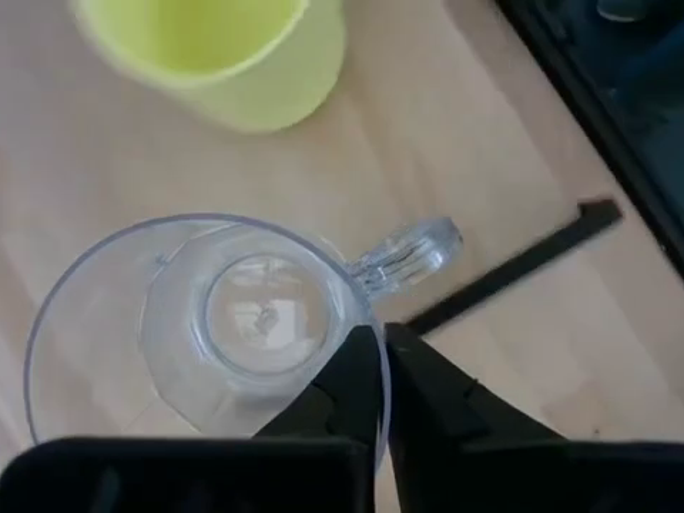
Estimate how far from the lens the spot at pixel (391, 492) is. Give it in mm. around 379 millimeters
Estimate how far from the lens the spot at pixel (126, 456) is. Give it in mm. around 34 millimeters
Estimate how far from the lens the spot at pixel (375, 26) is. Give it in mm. around 372 millimeters
